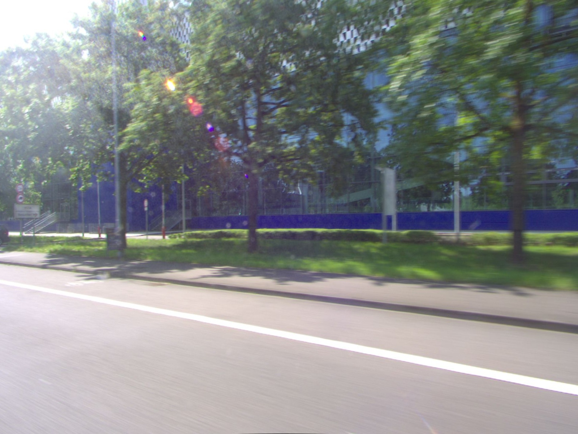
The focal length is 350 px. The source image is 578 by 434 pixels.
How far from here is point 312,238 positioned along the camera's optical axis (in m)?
21.9

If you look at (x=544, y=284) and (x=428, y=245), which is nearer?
(x=544, y=284)

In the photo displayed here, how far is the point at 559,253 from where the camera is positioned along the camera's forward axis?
1418 centimetres

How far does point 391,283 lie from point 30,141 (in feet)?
63.3

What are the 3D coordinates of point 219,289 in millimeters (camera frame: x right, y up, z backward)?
(-1689, -1681, -8509)

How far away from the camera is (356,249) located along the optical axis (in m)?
17.8

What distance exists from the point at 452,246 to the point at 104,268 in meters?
15.4

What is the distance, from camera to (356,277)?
9.08m

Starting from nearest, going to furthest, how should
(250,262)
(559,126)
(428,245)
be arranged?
(250,262)
(559,126)
(428,245)

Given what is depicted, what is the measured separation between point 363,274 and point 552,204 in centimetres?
2570

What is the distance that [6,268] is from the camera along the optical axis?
13.2 m

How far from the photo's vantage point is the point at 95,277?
1051cm

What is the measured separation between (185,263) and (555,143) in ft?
46.5

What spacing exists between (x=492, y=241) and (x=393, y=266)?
912 cm

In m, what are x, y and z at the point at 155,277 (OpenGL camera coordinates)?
(-3.76, -1.63, -9.90)

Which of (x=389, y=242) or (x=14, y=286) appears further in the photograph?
(x=389, y=242)

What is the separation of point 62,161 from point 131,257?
12.6m

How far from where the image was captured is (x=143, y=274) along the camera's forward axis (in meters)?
10.3

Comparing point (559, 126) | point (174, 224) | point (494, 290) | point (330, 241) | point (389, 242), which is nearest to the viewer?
point (494, 290)

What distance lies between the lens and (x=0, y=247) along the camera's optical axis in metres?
22.6

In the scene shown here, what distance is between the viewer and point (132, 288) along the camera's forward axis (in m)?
8.57

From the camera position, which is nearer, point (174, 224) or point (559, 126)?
point (559, 126)

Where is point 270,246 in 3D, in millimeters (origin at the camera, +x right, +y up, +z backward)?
(-1016, -1597, -19780)
